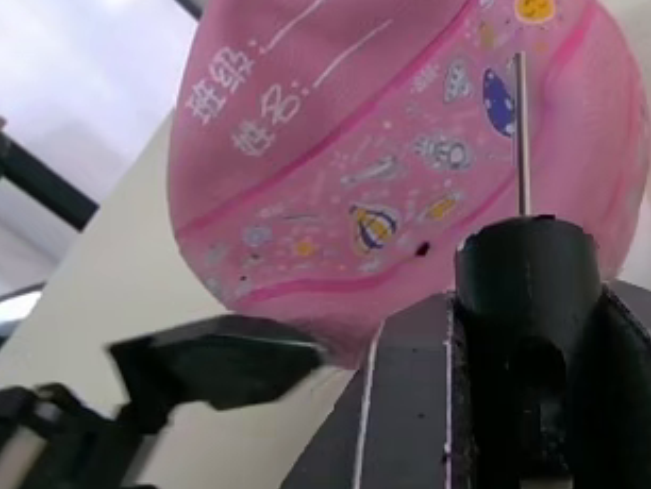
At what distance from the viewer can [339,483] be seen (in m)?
0.065

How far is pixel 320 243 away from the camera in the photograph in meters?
0.311

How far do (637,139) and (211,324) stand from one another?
139mm

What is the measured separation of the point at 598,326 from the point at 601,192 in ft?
0.543

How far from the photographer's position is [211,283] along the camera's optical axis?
0.323 meters

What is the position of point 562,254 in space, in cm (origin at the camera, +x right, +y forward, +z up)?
(2.6, 8.8, -0.1)

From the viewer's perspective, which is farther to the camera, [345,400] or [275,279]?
[275,279]

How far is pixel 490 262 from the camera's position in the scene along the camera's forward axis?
0.295 ft

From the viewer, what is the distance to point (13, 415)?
22.8 centimetres

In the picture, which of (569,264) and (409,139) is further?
(409,139)

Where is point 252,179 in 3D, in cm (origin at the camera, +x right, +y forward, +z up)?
(-2.7, 32.5, 2.4)

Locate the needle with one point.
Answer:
(522, 130)

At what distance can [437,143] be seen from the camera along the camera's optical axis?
0.290 meters

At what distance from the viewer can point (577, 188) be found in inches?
9.38

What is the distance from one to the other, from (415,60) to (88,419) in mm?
157

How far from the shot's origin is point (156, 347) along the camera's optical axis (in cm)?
24.4

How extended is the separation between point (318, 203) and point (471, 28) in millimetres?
89

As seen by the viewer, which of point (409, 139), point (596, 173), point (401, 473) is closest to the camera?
point (401, 473)
